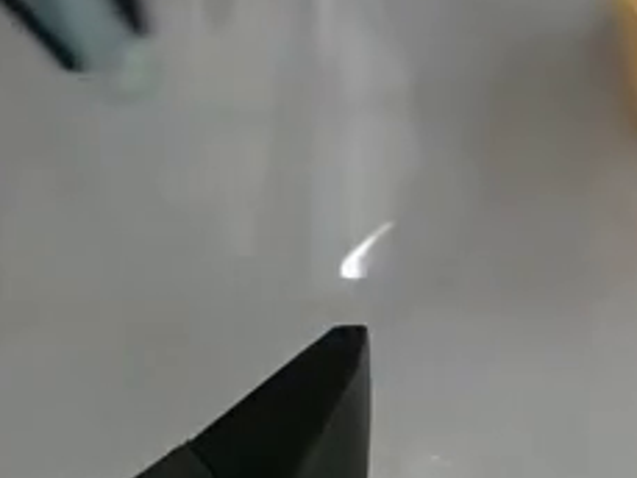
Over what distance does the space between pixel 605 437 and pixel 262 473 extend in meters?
0.269

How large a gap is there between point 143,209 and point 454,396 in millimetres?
176

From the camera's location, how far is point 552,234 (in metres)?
0.371

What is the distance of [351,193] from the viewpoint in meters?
0.410

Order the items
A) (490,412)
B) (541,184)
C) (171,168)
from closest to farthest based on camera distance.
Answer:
(490,412), (541,184), (171,168)

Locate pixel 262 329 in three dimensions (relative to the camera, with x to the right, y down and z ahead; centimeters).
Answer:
(-2.1, 3.6, 37.5)

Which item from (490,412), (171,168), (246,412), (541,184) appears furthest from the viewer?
(171,168)

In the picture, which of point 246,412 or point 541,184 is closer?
point 246,412

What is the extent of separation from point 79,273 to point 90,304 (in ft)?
0.064

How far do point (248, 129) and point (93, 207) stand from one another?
0.081 meters

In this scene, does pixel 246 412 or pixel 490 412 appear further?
pixel 490 412

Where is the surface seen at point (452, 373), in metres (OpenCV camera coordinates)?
(0.051, 0.051, 0.343)

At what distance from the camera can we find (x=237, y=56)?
1.595ft

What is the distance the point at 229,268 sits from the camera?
1.309 ft

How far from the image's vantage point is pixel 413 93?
1.450ft

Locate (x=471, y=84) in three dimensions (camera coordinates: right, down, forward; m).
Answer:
(0.075, -0.075, 0.436)

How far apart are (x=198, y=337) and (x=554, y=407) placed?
146 mm

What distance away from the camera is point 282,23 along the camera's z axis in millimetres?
496

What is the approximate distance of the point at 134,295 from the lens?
1.314ft

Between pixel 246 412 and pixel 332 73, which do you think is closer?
pixel 246 412

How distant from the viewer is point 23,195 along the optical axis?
0.453 meters

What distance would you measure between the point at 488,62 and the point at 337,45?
82 mm

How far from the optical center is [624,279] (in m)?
0.350
